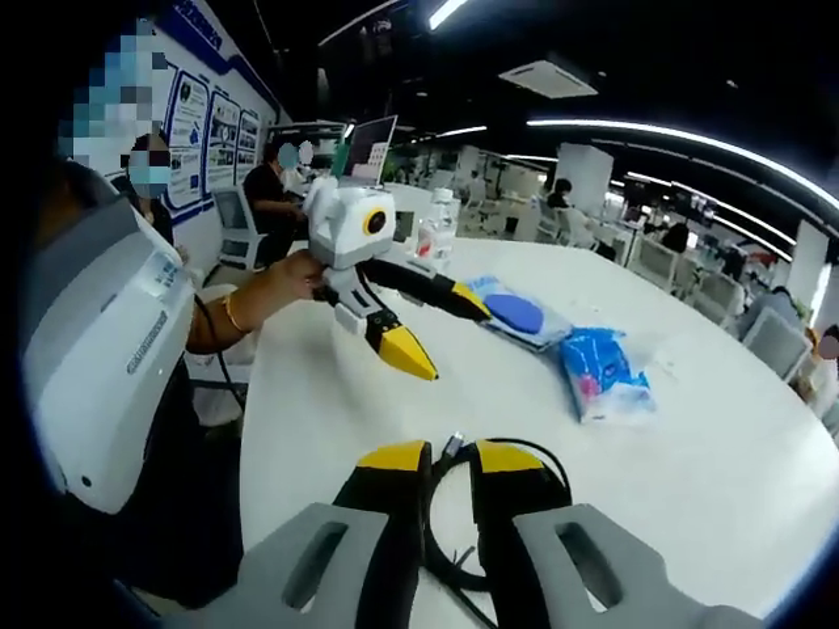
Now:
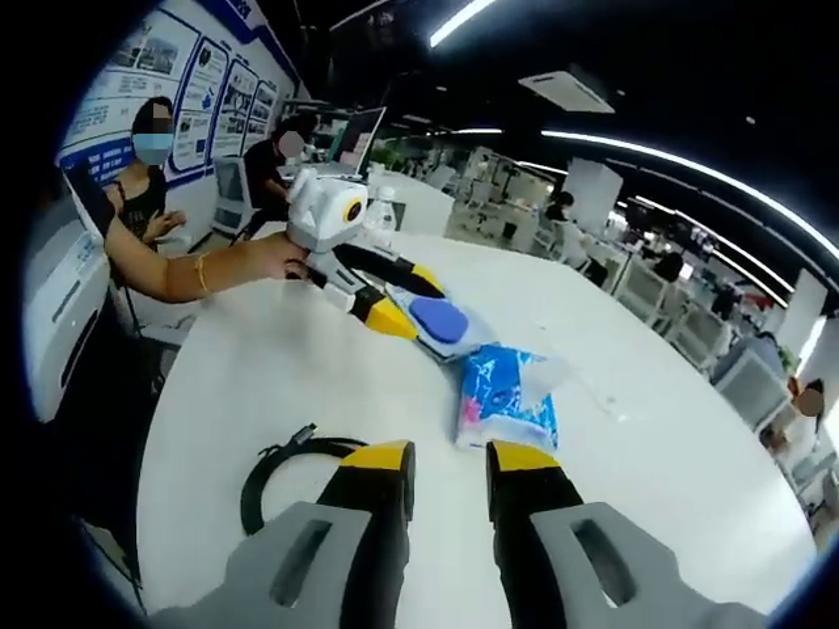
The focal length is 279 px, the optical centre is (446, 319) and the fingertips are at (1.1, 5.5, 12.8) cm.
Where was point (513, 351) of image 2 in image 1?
[600, 330]
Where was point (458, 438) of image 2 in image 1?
[583, 413]
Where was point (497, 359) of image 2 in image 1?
[593, 338]
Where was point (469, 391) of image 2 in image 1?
[580, 370]
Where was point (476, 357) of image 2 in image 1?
[571, 340]
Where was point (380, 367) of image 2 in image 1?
[478, 368]
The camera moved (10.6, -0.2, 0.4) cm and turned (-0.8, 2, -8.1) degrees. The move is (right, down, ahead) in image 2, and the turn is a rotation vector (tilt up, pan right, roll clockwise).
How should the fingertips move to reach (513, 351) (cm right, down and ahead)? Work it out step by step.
Same point in image 1: (600, 330)
Lens distortion: too large to triangulate
Estimated depth ≈ 31.9 cm
Right of the camera ≈ 7.8 cm
Down from the camera ≈ 3.8 cm
From the fingertips = (right, down, depth) - fingertips = (7.8, 3.8, 31.9) - (1.1, 5.5, 12.8) = (6.7, -1.7, 19.1) cm
Is that point where the fingertips would close? no
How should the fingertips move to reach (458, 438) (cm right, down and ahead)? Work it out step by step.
Same point in image 1: (583, 413)
Lens distortion: too large to triangulate
Estimated depth ≈ 25.3 cm
Right of the camera ≈ 1.1 cm
Down from the camera ≈ 11.5 cm
From the fingertips = (right, down, depth) - fingertips = (1.1, 11.5, 25.3) - (1.1, 5.5, 12.8) = (0.0, 6.0, 12.5) cm
Is that point where the fingertips would close? no
